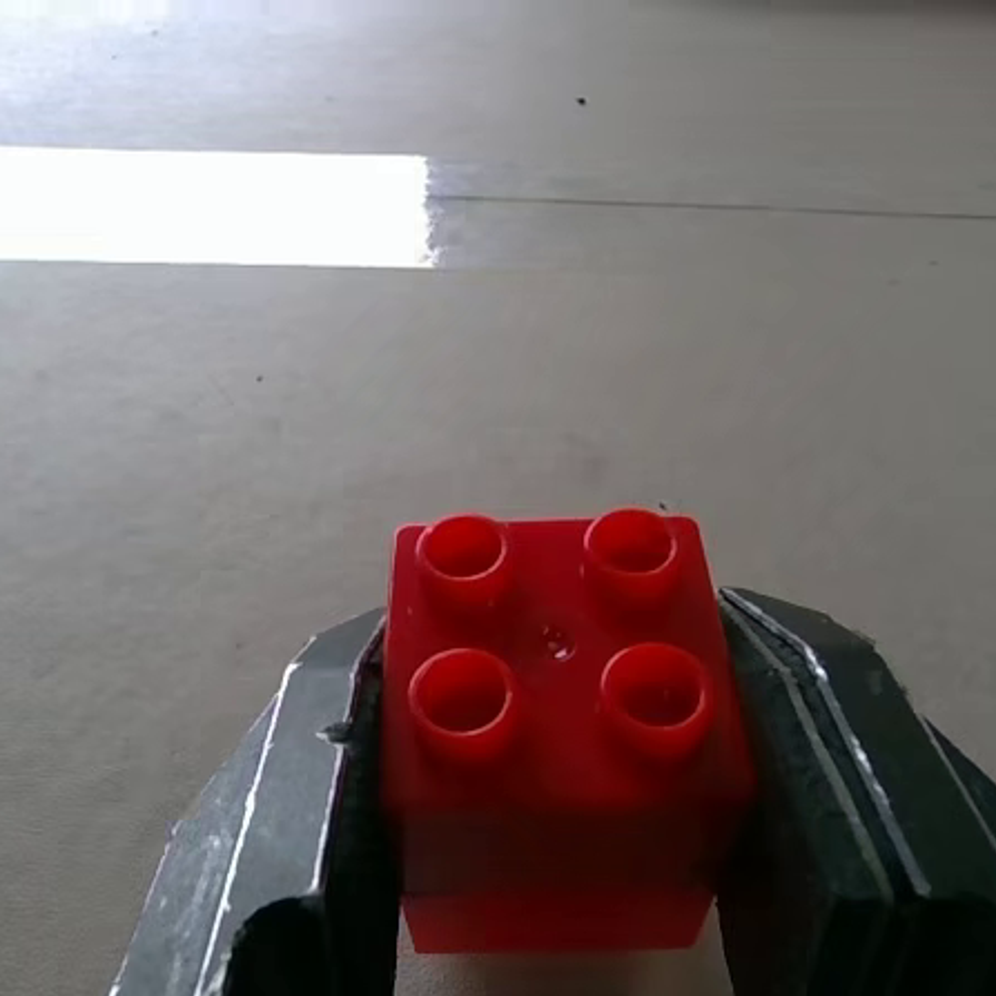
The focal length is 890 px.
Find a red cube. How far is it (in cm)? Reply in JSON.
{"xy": [553, 711], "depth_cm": 7.3}
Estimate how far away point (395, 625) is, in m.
0.08
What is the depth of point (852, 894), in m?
0.06
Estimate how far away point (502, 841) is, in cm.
7.1
